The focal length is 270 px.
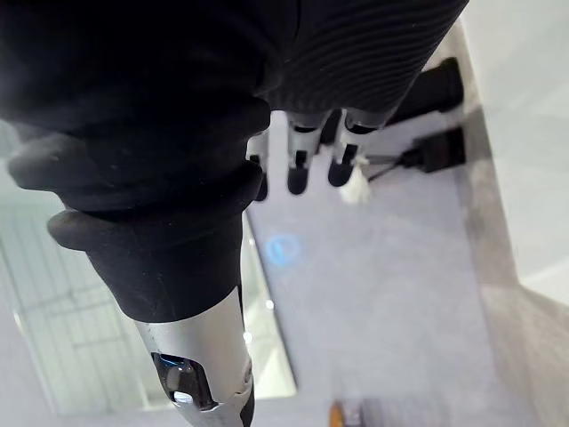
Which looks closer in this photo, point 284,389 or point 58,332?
point 284,389

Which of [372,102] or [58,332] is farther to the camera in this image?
[58,332]

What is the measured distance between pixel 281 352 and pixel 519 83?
0.472m

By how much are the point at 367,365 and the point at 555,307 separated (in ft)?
0.923

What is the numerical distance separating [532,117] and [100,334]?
0.849 meters

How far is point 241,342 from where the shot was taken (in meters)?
0.086

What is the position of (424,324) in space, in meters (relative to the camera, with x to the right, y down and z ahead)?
(0.222, 0.153, 0.405)

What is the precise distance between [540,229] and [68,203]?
0.357 m

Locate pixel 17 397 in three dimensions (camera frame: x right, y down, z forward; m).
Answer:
(-0.743, 0.499, 0.742)

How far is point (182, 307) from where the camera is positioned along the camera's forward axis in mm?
67

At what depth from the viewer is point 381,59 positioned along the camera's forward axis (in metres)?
0.071

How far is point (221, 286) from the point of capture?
70 mm

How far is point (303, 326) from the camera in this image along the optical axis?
45.8cm

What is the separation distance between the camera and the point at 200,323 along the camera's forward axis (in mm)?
71

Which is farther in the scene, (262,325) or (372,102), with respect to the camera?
(262,325)

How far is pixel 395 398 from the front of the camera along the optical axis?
0.428m

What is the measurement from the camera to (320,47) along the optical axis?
0.065 meters

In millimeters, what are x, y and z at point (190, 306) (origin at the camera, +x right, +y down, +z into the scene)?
(-22, 21, 67)

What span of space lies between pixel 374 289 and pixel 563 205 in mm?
241

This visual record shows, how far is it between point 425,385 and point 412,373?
0.084 ft

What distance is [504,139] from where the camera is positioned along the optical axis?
258 millimetres

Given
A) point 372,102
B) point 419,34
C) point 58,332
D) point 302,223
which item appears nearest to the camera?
point 419,34

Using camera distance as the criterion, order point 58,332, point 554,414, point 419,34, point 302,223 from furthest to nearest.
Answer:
point 58,332 → point 302,223 → point 554,414 → point 419,34
